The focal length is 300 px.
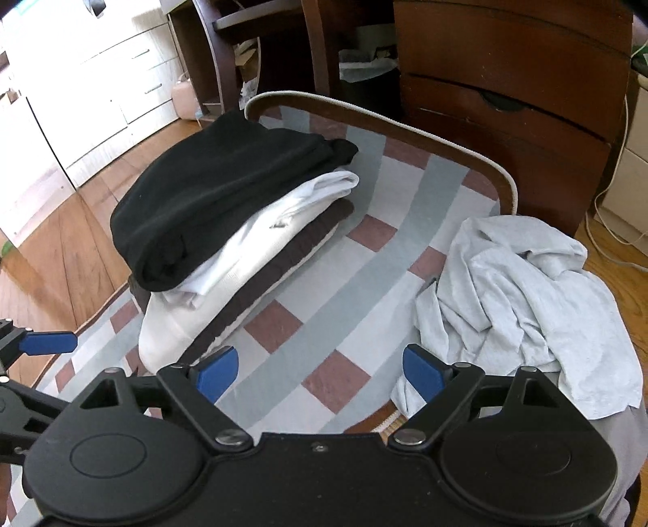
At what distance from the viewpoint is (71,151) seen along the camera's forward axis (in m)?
1.001

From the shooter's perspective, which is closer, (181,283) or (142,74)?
(181,283)

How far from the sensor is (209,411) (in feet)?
0.217

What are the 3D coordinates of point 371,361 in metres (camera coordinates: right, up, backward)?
(0.074, -0.101, -0.385)

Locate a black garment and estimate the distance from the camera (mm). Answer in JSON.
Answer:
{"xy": [219, 191], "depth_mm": 324}

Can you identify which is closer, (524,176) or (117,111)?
(524,176)

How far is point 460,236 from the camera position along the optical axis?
1.403 ft

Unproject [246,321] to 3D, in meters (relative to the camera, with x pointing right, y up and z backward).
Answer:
(-0.107, -0.057, -0.458)

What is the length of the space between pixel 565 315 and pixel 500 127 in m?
0.284

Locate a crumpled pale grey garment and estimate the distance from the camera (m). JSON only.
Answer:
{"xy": [527, 292], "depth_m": 0.321}

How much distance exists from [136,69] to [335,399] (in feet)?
5.389

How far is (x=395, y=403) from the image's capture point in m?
0.341

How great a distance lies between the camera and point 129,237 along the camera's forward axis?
324 mm

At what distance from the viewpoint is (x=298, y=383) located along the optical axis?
385 millimetres

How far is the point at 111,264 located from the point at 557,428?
87.9 centimetres

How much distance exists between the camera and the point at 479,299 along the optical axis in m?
0.354

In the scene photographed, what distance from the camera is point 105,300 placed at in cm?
60.1

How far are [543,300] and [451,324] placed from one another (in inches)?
5.26

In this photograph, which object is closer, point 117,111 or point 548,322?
point 548,322
